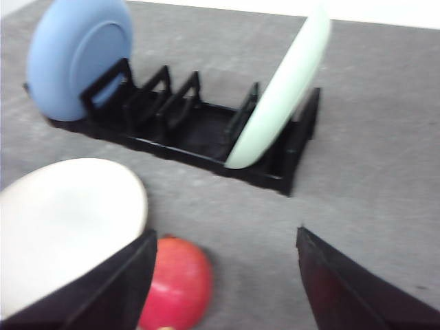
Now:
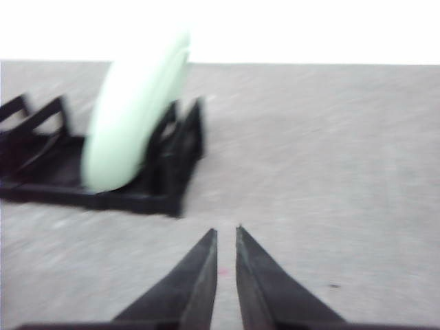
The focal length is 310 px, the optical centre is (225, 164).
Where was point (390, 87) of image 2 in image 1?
out of view
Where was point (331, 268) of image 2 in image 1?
[420, 270]
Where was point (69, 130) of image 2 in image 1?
[200, 98]
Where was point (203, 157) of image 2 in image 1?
[313, 138]
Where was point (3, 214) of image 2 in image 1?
[155, 165]
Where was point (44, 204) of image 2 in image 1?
[184, 163]
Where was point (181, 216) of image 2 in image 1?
[291, 196]
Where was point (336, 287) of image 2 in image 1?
[423, 289]
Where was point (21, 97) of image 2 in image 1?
[167, 67]
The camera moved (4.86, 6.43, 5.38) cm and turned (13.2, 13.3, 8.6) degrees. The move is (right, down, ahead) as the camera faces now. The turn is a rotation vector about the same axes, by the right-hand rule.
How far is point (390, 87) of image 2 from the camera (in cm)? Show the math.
Same point in image 1: out of view, so can't triangulate
Depth by eye ≈ 54.7 cm
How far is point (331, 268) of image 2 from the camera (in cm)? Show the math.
Same point in image 1: (420, 270)
Lens distortion: small
Without the rotation = (420, 270) rotated by (-13.2, -13.3, -8.6) degrees = (362, 313)
Parallax in y = 313 − 268 = 45 px
Pixels from centre = 313 − 164 = 149 px
Depth = (focal length × move down − pixels from centre × move ahead) ÷ parallax = (310 × 6.43 − 149 × 5.38) ÷ 45 = (1993.3 − 801.62) ÷ 45 = 1191.68 ÷ 45 = 26.5 cm
